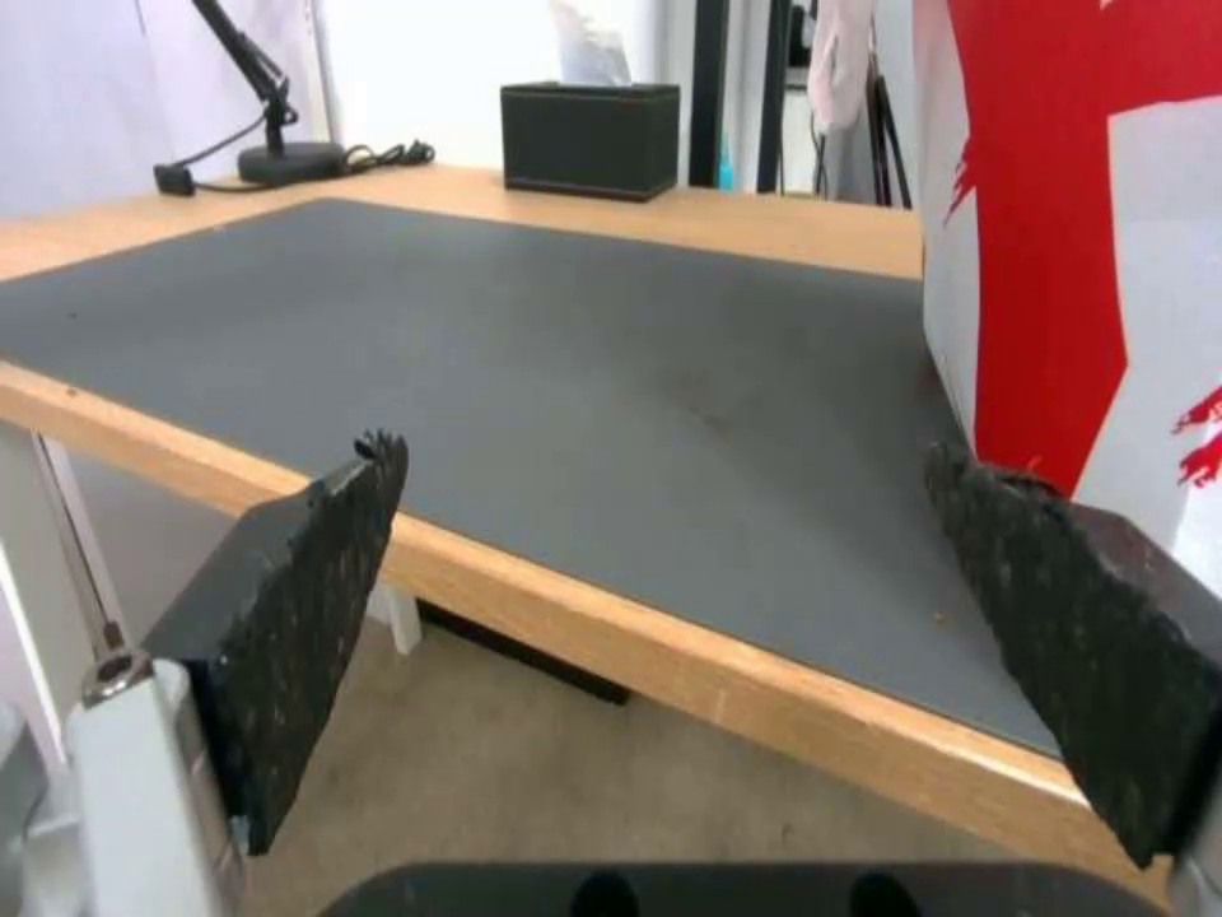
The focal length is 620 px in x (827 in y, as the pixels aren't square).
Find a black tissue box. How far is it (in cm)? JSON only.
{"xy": [600, 142], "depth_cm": 75.4}
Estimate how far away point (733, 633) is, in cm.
23.4
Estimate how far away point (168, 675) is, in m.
0.069
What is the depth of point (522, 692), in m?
1.245
